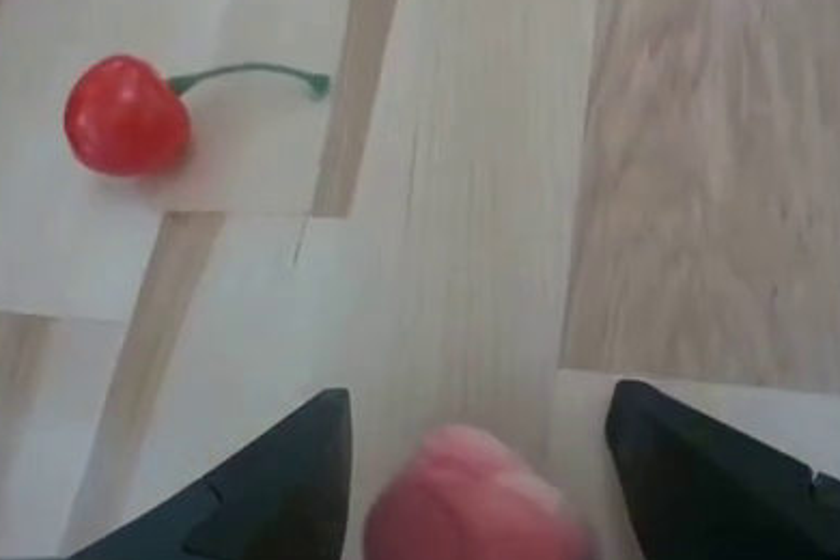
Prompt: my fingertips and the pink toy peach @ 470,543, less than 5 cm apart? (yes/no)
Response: Yes.

